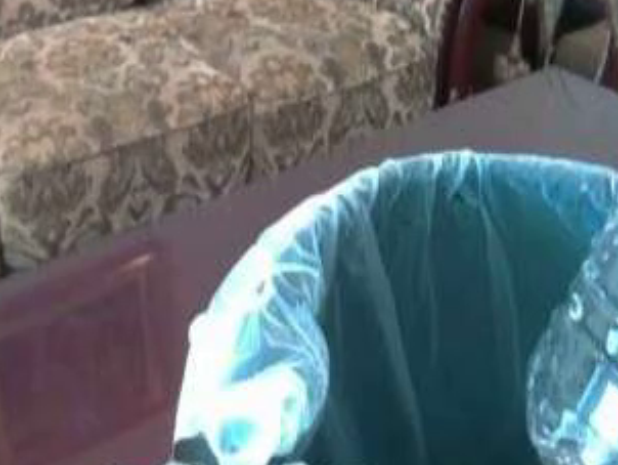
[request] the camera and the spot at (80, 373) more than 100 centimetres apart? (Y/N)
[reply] N.
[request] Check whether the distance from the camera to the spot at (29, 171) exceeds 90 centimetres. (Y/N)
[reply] Y.
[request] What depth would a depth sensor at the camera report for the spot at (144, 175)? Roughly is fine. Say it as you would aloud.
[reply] One hundred thirty-two centimetres.
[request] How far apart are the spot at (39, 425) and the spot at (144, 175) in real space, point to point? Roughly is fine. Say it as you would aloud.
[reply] Sixty-seven centimetres.
